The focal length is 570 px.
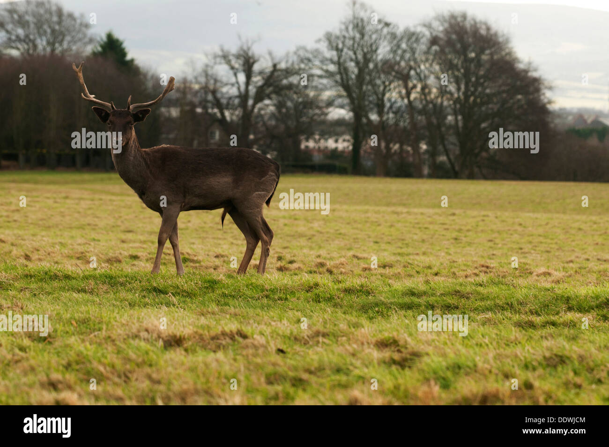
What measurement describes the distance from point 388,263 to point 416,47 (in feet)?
168

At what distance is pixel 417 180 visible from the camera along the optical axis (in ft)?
178

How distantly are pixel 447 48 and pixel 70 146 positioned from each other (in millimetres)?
40827

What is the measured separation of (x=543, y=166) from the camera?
60.5 metres

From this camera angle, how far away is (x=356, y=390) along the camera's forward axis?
3.87 metres

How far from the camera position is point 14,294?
7.18 m

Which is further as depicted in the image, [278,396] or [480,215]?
[480,215]

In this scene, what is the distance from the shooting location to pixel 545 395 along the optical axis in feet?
12.8

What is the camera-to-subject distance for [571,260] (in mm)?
14258

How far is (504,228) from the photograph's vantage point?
72.4 feet

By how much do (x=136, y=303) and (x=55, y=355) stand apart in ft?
7.23

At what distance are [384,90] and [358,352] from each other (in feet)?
192

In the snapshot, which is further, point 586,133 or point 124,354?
point 586,133

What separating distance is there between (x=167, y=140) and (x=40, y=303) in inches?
2523

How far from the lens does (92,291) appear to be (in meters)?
7.40

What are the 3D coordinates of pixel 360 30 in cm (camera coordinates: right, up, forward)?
(594, 2060, 6047)

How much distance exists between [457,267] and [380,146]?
53536 millimetres

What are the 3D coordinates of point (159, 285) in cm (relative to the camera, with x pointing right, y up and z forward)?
(-195, -84, 759)

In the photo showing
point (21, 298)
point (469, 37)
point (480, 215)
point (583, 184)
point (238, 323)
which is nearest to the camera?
point (238, 323)

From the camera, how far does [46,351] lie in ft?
15.7

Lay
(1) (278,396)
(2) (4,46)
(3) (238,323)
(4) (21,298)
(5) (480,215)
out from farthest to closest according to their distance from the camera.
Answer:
1. (2) (4,46)
2. (5) (480,215)
3. (4) (21,298)
4. (3) (238,323)
5. (1) (278,396)

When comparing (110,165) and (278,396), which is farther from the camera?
(110,165)

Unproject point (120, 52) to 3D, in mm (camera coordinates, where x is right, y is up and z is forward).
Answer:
(-23786, 22002, 72938)
